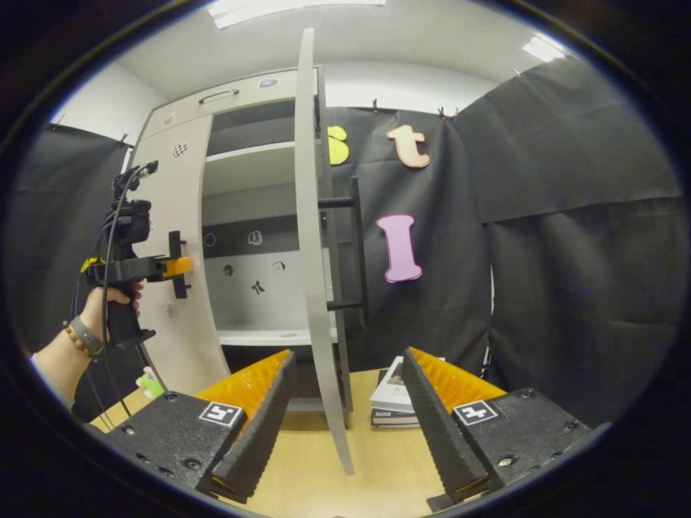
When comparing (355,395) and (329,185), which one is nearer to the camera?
(329,185)

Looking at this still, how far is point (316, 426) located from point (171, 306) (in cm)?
56.6

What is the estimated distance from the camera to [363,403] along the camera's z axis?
0.621m

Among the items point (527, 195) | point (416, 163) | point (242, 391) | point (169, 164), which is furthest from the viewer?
point (416, 163)

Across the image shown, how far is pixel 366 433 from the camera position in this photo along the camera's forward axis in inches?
18.39

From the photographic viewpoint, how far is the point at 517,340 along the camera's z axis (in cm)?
78.2

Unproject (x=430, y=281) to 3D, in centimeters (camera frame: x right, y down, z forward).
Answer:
(37.8, 11.4, 97.8)

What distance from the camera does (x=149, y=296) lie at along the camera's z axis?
39.6 cm

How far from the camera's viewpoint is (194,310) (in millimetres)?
412

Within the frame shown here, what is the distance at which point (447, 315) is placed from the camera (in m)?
0.983

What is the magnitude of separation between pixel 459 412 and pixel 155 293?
1.946 feet

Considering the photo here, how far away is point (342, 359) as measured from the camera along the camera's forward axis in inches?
17.11

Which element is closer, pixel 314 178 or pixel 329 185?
pixel 314 178

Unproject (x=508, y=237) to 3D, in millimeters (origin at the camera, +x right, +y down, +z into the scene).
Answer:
(713, -110, 826)

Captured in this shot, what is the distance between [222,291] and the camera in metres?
0.712

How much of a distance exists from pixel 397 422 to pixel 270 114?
99.8cm

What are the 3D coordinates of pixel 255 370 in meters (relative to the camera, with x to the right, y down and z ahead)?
(-0.053, 0.075, 0.115)

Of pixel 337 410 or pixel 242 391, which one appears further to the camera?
pixel 337 410

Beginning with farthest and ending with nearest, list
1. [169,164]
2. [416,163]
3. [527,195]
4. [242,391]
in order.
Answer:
[416,163]
[527,195]
[169,164]
[242,391]

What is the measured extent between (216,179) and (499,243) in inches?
44.55

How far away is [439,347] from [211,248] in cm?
110.7

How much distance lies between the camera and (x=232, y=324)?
71.1cm

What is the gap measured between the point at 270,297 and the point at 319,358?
1.990 ft
